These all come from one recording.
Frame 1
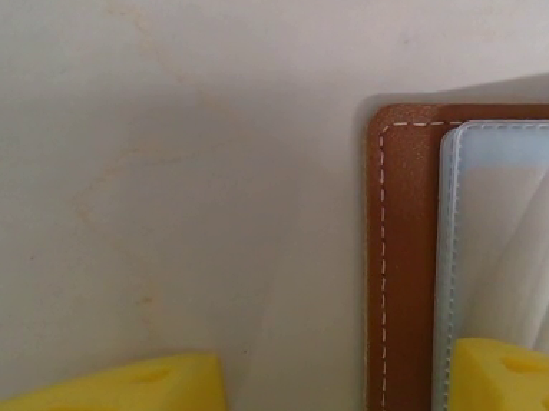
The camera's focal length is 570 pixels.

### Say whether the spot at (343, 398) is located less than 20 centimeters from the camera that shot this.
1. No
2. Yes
2

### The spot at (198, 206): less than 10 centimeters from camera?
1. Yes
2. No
1

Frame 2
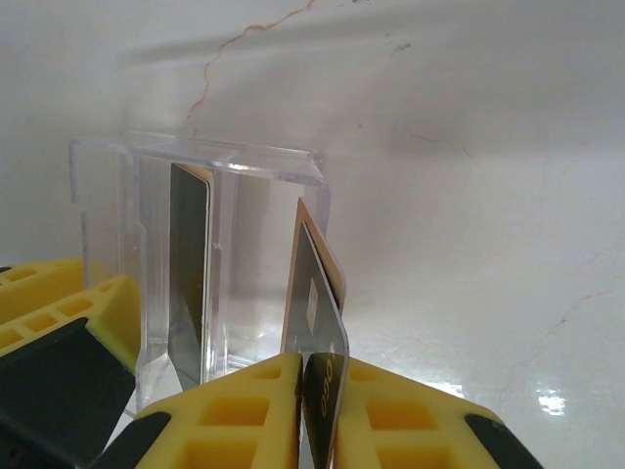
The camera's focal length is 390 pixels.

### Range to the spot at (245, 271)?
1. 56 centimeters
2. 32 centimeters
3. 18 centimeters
3

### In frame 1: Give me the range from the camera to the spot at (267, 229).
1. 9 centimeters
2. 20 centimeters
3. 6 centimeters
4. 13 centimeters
1

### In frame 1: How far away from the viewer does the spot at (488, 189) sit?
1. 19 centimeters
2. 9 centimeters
2

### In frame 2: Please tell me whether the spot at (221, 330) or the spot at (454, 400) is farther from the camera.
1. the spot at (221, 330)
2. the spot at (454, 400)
1

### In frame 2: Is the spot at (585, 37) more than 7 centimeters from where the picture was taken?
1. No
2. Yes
2

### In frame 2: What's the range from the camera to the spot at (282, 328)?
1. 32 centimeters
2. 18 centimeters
2

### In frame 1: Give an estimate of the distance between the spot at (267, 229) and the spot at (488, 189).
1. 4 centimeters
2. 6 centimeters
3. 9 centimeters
1

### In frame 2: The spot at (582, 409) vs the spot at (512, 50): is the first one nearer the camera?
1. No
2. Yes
1

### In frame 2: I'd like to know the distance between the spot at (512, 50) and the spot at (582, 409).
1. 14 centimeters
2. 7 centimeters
1

